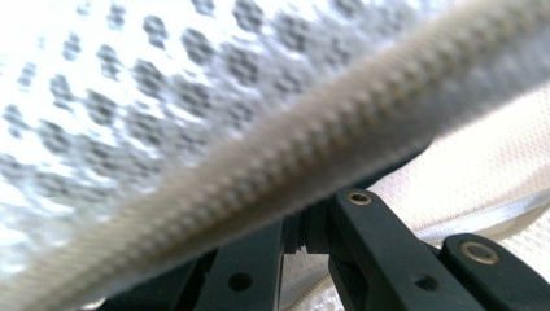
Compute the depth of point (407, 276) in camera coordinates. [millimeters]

49mm.

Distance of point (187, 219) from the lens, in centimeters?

5.2cm.

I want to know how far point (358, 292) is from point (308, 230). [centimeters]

2.4cm.

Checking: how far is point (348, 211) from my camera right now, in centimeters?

7.0cm.

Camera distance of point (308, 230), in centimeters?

8.8cm.

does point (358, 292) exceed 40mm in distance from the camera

Yes.

